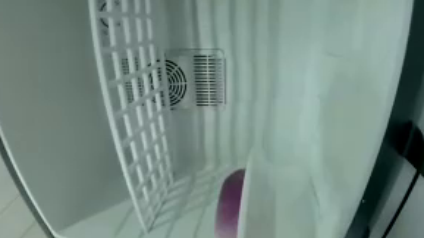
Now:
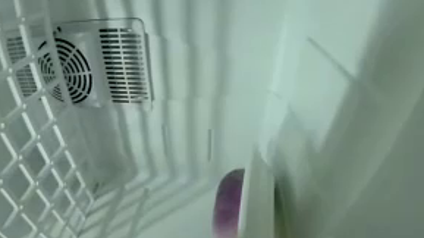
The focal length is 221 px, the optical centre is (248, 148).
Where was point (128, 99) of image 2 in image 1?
[208, 103]
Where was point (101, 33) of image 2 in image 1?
[195, 57]
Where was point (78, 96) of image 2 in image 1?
[174, 99]
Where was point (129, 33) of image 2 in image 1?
[214, 58]
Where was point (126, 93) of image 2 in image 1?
[208, 99]
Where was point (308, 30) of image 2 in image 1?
[325, 49]
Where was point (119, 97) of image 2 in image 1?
[202, 102]
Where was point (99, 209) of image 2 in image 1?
[178, 187]
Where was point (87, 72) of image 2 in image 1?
[183, 83]
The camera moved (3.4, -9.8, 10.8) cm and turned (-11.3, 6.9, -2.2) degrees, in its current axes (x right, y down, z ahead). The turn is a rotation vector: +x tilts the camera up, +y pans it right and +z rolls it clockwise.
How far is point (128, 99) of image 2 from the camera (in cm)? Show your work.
Match in image 1: (208, 103)
Lens distortion: too large to triangulate
Depth by eye ≈ 24.6 cm
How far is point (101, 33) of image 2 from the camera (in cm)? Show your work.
Match in image 1: (195, 57)
Lens distortion: too large to triangulate
Depth by eye ≈ 19.1 cm
